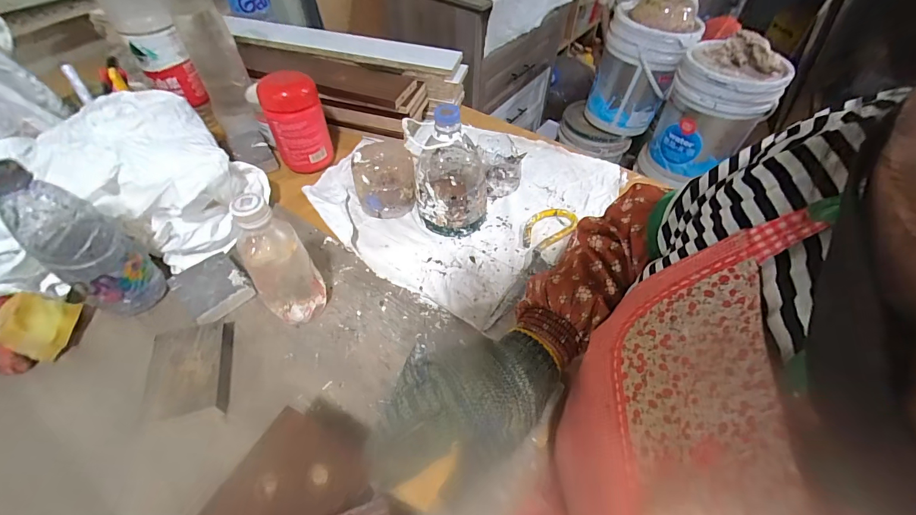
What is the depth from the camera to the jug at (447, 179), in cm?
51.6
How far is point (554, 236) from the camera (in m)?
0.551
